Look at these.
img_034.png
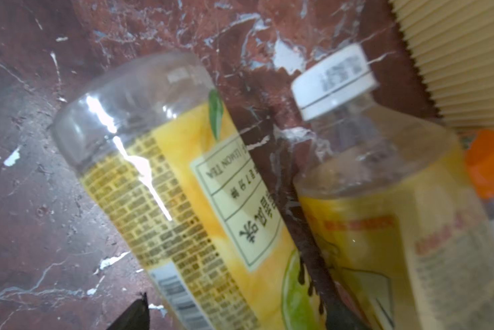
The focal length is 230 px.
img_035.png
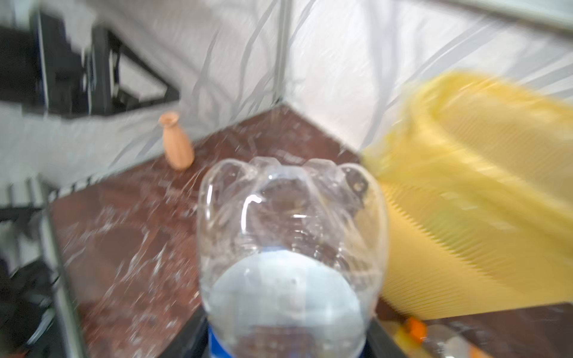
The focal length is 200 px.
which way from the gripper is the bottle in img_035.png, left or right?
Right
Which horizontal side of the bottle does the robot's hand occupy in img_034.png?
Right
